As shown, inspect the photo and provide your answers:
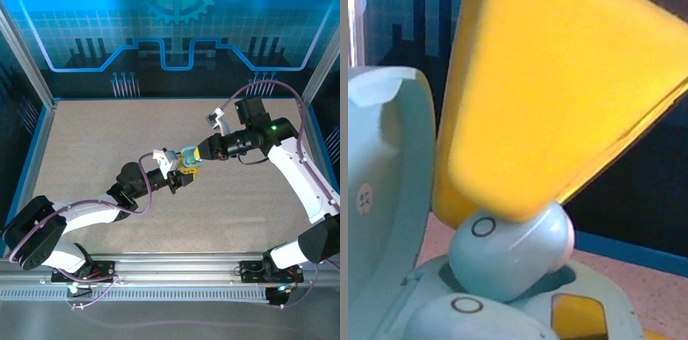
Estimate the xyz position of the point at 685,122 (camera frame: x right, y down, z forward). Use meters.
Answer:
(0.206, -0.059, 0.611)

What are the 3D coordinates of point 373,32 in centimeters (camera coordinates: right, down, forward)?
(-22.1, -21.1, 74.8)

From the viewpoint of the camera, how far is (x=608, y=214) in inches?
27.15

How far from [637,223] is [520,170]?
2.071 feet

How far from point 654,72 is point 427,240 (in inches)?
23.57

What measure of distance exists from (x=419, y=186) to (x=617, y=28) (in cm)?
5.0

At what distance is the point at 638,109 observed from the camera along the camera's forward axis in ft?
0.22

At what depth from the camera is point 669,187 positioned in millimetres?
645

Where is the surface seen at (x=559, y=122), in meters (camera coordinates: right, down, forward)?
(0.006, -0.007, 0.069)

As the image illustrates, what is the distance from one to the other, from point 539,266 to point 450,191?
22 mm

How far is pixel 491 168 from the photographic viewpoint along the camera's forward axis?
71 millimetres

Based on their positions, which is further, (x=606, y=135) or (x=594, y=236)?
(x=594, y=236)

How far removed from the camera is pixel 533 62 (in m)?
0.07

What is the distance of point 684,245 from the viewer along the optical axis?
0.66 m

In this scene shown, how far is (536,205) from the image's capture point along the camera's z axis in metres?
0.07

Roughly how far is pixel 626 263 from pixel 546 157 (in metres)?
0.58

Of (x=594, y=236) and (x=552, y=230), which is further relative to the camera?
(x=594, y=236)

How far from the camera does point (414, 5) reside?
707 millimetres

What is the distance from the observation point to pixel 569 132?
0.07 m
